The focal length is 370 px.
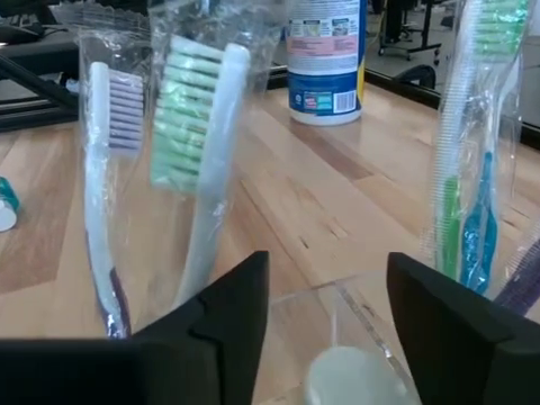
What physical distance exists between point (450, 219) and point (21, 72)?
2.088 ft

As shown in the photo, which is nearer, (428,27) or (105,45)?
(105,45)

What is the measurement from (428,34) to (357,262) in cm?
570.4

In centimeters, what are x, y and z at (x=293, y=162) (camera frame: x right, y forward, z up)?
(2.7, 41.3, 4.5)

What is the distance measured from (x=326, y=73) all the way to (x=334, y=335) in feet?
1.150

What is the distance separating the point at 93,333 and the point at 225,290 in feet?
0.624

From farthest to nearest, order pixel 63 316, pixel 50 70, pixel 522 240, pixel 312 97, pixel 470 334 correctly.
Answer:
pixel 50 70, pixel 312 97, pixel 522 240, pixel 63 316, pixel 470 334

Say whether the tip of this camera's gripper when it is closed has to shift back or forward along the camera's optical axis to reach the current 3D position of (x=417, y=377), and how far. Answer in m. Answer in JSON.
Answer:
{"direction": "back", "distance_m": 0.025}

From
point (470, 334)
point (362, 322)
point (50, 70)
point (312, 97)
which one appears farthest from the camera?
point (50, 70)

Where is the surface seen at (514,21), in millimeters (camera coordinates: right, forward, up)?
(71, 101, 52)

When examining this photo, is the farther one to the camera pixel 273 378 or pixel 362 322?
pixel 362 322

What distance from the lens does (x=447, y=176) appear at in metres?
0.115

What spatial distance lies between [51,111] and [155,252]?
0.428 meters

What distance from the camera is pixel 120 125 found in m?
0.120

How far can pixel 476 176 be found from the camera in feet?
0.385

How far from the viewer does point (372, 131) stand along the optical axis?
479 mm

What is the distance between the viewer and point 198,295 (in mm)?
77

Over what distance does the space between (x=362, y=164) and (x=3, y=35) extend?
959 millimetres

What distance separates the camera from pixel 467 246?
0.399 feet

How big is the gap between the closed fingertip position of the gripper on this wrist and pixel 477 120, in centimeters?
6.6

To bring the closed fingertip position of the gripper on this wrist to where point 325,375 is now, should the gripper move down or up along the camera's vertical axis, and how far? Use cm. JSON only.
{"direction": "down", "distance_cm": 7.3}

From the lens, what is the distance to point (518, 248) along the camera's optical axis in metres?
0.263

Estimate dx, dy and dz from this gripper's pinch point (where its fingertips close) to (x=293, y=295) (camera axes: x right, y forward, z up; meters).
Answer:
(-0.002, 0.135, -0.043)

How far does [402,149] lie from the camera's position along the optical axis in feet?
1.395

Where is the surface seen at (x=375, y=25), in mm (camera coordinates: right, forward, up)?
(1522, 5180, 2556)

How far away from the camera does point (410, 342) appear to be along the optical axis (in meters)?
0.086

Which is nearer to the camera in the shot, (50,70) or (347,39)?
(347,39)
